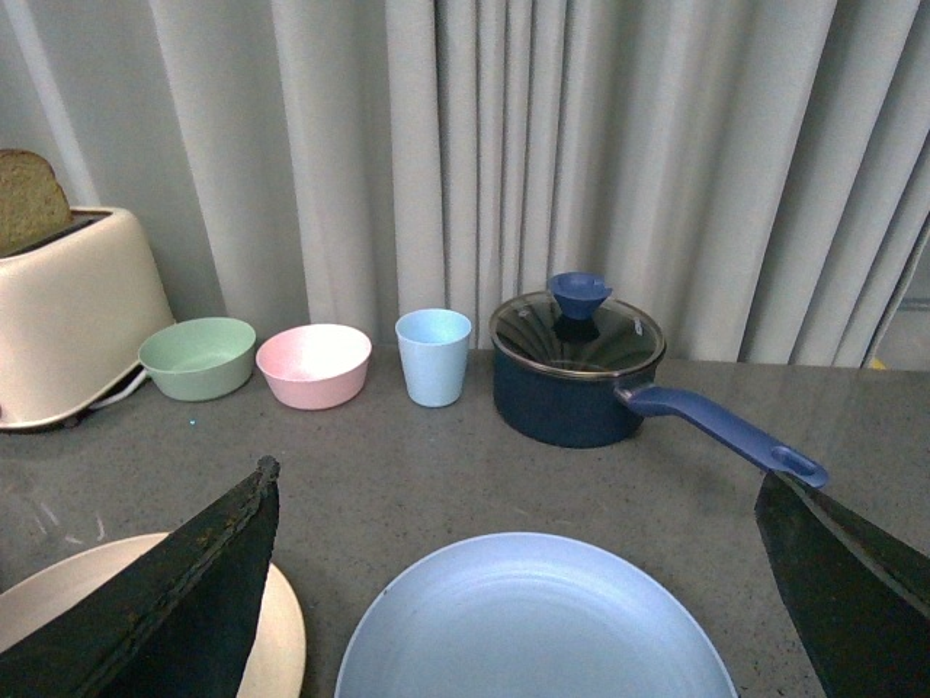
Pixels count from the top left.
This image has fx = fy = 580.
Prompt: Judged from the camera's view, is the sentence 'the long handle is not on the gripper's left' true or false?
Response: true

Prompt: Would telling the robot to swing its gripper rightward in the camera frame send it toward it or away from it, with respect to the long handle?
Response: toward it

